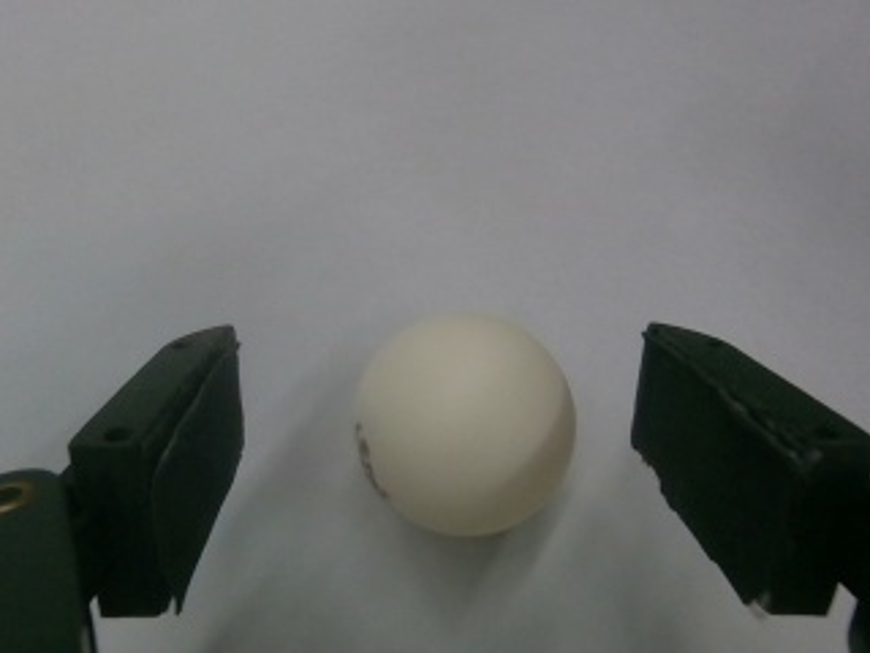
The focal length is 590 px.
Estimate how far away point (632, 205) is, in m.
0.186
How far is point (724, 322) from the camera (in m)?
0.161
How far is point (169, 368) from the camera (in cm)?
8.1
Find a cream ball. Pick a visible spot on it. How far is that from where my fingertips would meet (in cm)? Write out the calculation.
Where the fingertips would meet: pixel (431, 366), depth ≈ 11.4 cm
Cream ball: pixel (466, 423), depth ≈ 9.4 cm
Forward = object depth - fingertip depth = 9.4 - 11.4 = -2.0 cm
Right of the fingertips ≈ 0.4 cm
Down from the fingertips ≈ 0.8 cm
Total distance = √(forward² + right² + down²) = √((-2.0)² + 0.4² + 0.8²) = 2.2 cm
